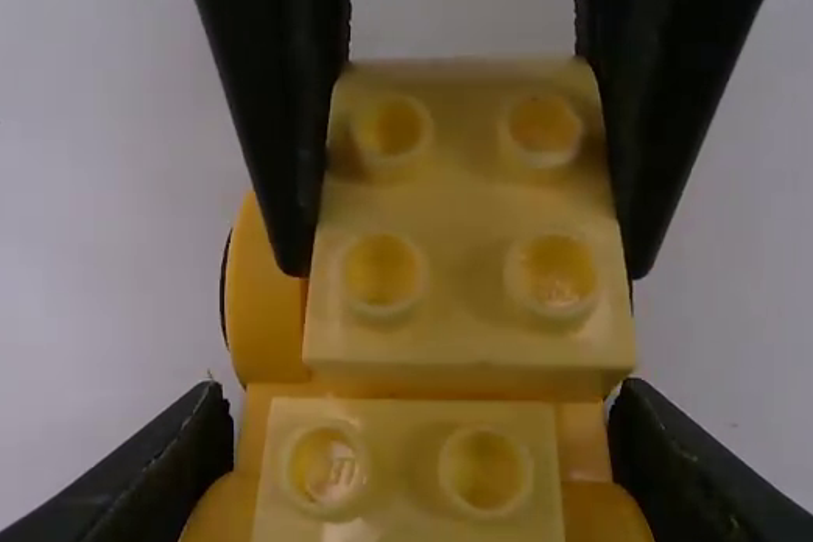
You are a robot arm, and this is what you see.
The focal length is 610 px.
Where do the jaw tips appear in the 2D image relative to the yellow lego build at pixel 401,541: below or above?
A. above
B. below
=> A
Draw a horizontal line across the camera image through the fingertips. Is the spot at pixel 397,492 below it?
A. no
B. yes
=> B
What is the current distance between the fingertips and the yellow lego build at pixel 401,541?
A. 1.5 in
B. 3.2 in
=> A
